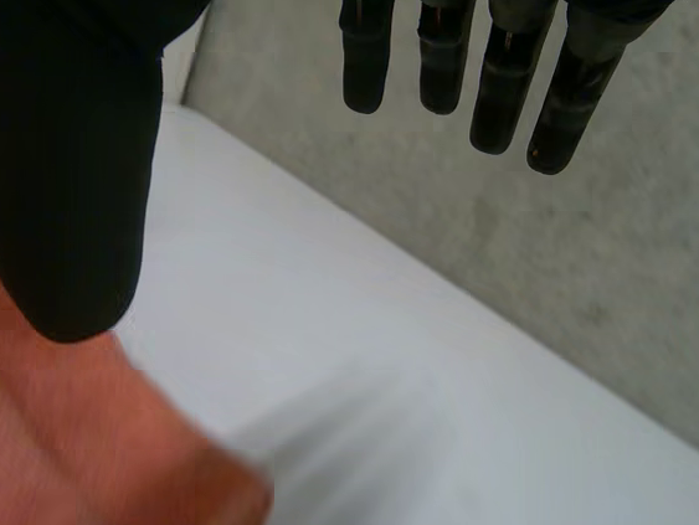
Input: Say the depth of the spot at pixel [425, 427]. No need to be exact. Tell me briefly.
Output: From the viewpoint of this photo, the spot at pixel [425, 427] is 0.40 m away.
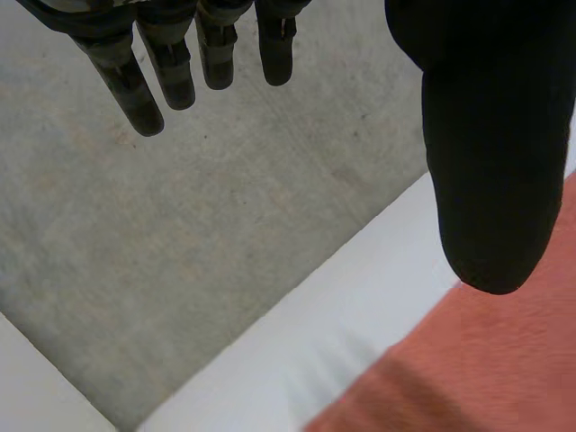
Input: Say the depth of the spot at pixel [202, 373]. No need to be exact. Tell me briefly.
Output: From the viewpoint of this photo, the spot at pixel [202, 373] is 0.61 m away.
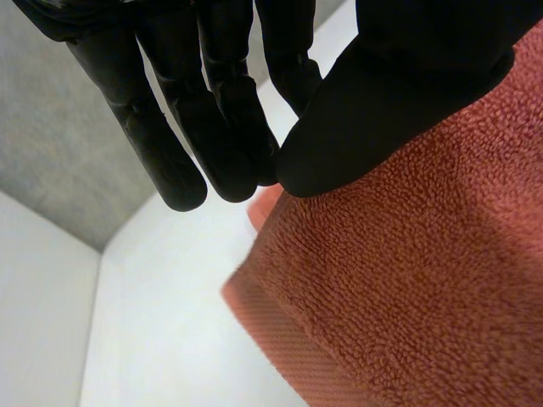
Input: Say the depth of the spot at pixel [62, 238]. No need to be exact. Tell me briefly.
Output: From the viewpoint of this photo, the spot at pixel [62, 238] is 0.58 m away.
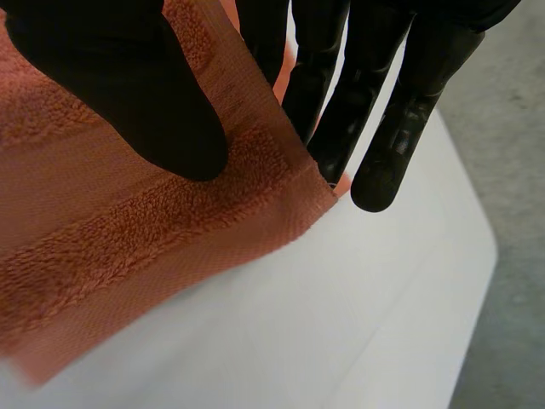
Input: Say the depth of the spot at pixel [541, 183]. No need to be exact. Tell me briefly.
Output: From the viewpoint of this photo, the spot at pixel [541, 183] is 0.53 m away.
